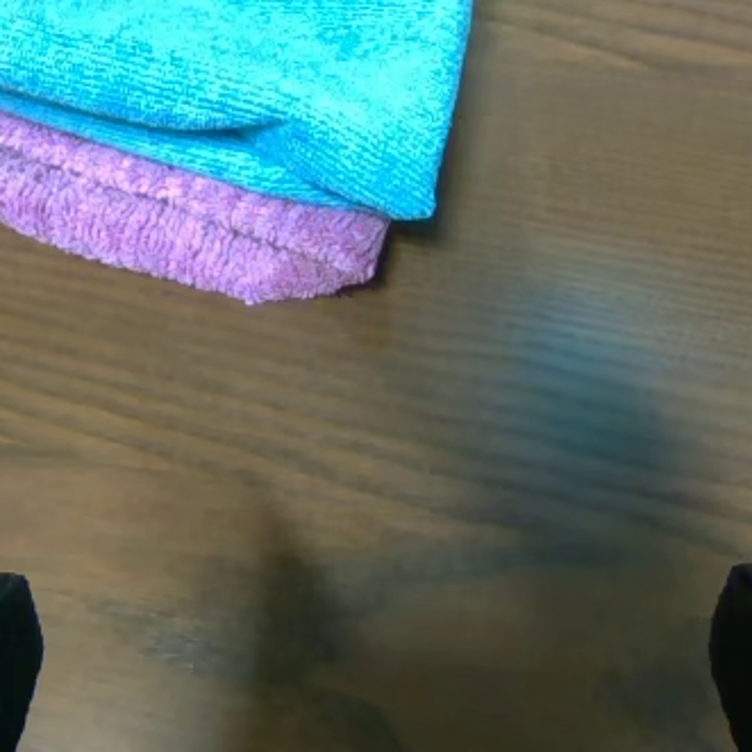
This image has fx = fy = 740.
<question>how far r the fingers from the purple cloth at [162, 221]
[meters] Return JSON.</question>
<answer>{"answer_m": 0.147}</answer>
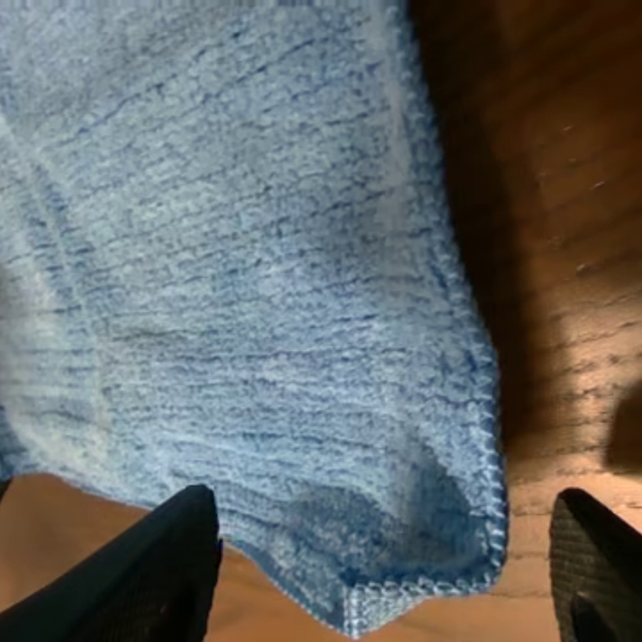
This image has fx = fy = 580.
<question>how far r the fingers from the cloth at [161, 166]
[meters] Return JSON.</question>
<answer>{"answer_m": 0.099}</answer>
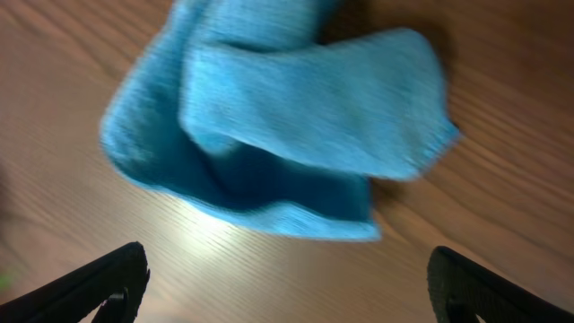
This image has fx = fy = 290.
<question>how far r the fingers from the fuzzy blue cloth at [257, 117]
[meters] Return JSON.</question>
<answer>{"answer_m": 0.102}</answer>
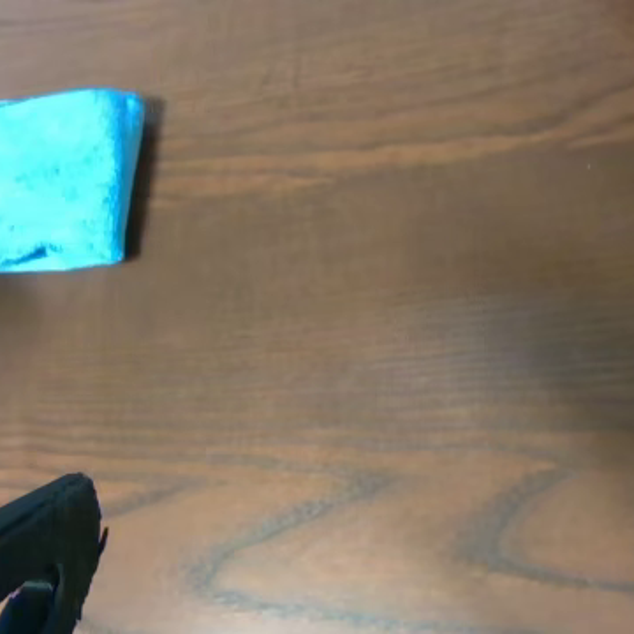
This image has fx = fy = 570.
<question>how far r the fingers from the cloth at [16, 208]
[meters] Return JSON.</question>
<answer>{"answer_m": 0.367}</answer>
